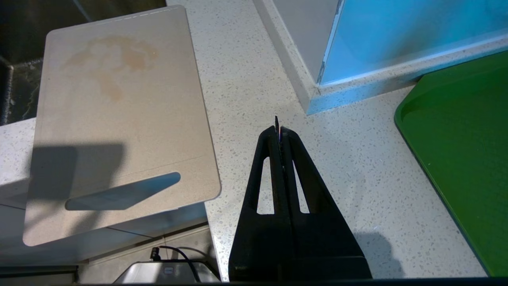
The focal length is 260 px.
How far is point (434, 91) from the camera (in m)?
0.359
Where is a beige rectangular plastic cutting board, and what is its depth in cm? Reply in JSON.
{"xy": [119, 115], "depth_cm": 38.8}
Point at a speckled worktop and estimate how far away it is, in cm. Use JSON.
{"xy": [254, 79], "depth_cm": 40.8}
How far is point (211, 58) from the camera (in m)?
0.430
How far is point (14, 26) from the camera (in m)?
0.638
